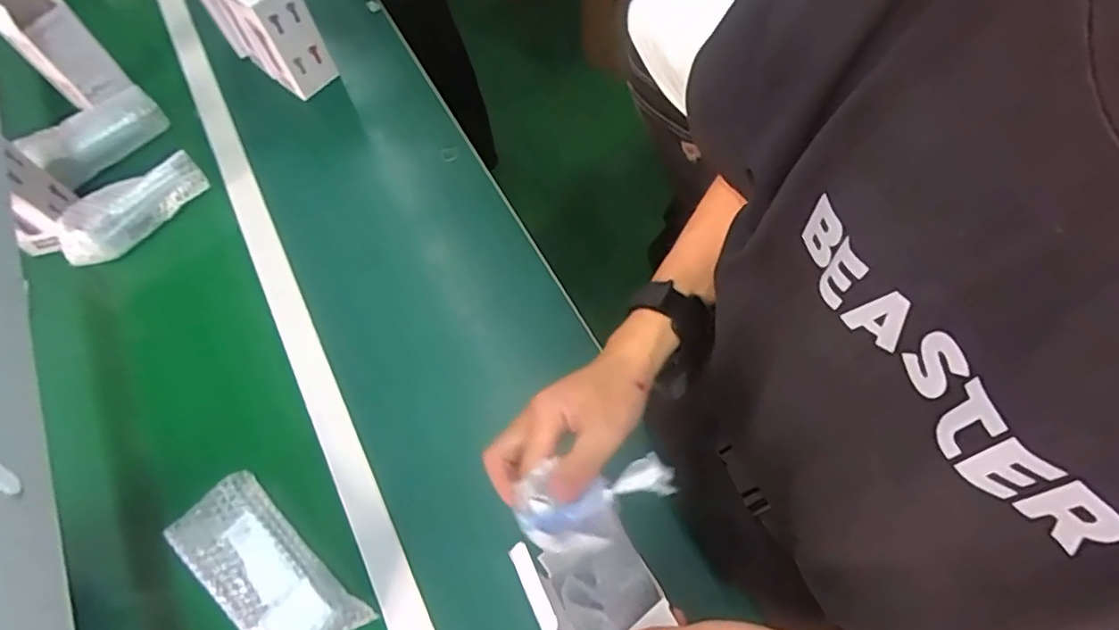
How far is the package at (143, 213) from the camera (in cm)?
82.1
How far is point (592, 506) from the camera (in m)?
0.344
